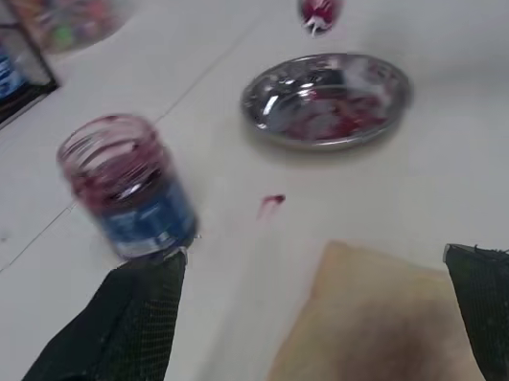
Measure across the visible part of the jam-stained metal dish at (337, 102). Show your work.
Physical size ~ 13.6 cm
Opposite edges: (242, 102), (408, 102)
Size in pixels = 408 - 242 = 166 px
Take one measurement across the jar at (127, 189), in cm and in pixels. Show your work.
Physical size ~ 5.0 cm
Opposite edges: (87, 208), (173, 168)
Size in pixels = sqrt((173 - 87)**2 + (208 - 168)**2) = 95 px
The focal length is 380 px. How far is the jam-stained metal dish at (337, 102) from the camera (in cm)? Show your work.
Distance from the camera = focal length * physical size / size in pixels = 380 * 13.6 / 166 = 31.1 cm
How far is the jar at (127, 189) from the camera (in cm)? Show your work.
Distance from the camera = focal length * physical size / size in pixels = 380 * 5.0 / 95 = 20.0 cm
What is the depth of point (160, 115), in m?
0.374
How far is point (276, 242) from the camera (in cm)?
24.8
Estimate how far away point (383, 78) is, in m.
0.327
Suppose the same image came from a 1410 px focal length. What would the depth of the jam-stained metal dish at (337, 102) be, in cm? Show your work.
Distance from the camera = focal length * physical size / size in pixels = 1410 * 13.6 / 166 = 115.5 cm
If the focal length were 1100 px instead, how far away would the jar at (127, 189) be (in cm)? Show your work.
Distance from the camera = focal length * physical size / size in pixels = 1100 * 5.0 / 95 = 57.9 cm
